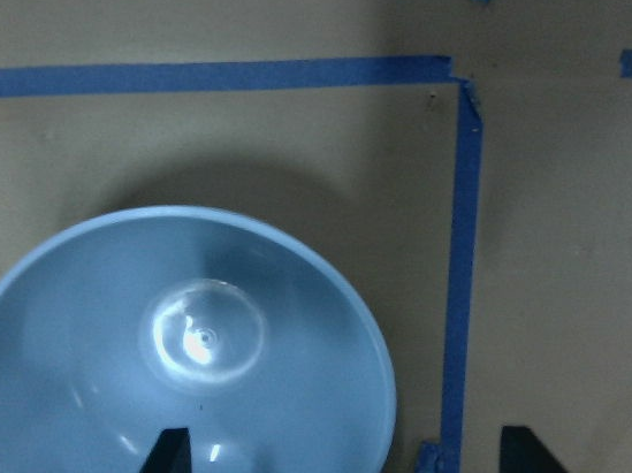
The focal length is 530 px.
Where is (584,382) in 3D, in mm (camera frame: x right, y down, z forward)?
(116, 64, 232)

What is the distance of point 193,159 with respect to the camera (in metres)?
0.197

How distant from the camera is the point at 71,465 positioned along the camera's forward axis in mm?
194

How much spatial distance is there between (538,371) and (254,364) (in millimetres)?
121

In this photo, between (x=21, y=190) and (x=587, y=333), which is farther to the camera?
(x=587, y=333)

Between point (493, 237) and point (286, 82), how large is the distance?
10.0cm

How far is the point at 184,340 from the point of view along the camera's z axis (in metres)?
0.211

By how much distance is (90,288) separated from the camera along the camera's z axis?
18.8 cm

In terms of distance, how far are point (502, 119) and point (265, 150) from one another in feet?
0.291

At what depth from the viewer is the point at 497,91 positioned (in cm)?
19.6

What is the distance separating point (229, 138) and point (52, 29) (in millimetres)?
70

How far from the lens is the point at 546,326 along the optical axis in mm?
223

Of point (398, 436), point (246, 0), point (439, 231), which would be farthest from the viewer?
point (398, 436)

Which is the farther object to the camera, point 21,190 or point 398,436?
point 398,436

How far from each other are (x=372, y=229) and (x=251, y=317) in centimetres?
5.9

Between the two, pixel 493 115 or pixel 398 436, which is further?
pixel 398 436

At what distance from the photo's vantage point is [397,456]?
23.6cm

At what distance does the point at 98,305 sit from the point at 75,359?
23mm

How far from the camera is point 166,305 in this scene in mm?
206

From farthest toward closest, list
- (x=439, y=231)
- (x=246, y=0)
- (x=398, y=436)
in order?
(x=398, y=436) → (x=439, y=231) → (x=246, y=0)

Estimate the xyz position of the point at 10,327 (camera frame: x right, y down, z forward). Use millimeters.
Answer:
(-99, 30, 171)

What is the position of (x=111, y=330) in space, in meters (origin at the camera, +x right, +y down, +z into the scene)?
(-0.078, 0.036, 0.201)

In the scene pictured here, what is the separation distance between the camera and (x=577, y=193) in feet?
0.684
